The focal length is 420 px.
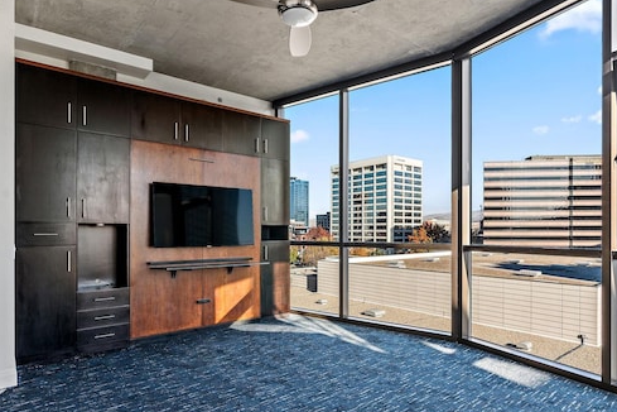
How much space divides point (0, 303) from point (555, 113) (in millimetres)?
4853

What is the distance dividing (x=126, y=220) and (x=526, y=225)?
3.98m

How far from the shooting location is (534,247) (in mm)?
3858

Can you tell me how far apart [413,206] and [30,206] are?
402 centimetres

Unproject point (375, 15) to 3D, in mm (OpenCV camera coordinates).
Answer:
(609, -1731, 3953)

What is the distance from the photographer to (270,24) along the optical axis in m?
4.15

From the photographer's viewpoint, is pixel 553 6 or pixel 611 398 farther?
pixel 553 6

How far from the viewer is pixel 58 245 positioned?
3.83 m

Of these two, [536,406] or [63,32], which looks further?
[63,32]

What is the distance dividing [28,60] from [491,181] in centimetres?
475

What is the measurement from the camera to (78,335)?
12.7ft

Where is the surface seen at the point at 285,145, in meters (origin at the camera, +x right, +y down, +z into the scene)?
(-0.32, -0.84, 5.95)

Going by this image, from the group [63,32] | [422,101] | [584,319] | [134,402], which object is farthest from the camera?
[422,101]

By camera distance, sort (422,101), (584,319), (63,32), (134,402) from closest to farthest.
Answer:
(134,402) < (584,319) < (63,32) < (422,101)

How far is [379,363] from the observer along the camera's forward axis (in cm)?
376

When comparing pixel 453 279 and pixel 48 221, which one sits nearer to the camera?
pixel 48 221

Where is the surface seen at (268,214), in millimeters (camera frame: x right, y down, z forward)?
(-553, 118, 5674)

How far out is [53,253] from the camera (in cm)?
379

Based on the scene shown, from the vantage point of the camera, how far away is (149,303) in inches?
174

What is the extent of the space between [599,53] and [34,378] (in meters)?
5.21

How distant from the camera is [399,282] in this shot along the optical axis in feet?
17.3

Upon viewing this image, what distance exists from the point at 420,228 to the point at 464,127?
1.24 meters

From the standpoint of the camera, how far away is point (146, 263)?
14.6 feet
